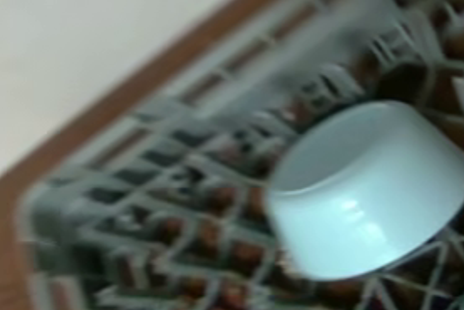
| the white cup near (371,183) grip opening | 103 millimeters. |
